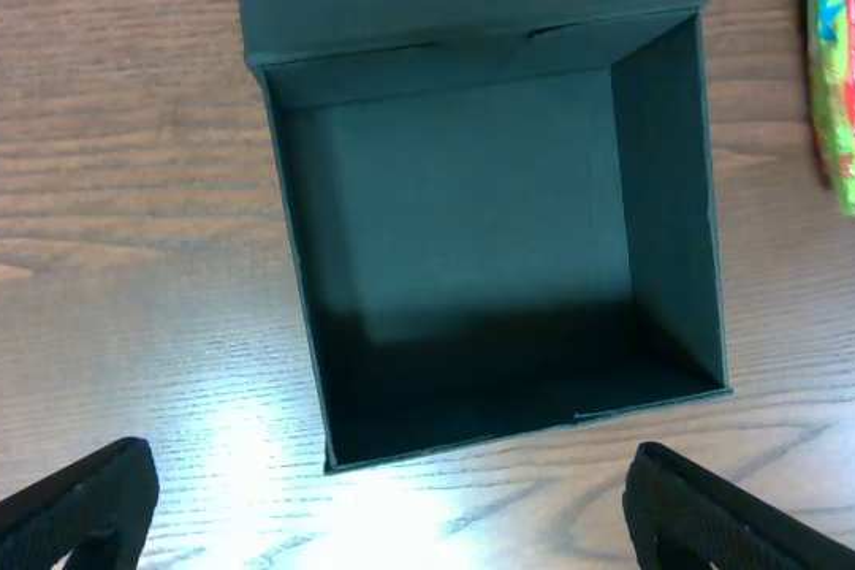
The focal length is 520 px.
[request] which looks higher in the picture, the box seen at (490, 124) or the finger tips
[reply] the box seen at (490, 124)
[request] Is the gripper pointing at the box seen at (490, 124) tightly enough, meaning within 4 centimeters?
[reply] no
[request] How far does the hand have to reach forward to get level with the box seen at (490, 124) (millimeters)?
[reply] 237 millimeters
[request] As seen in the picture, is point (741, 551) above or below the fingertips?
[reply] below
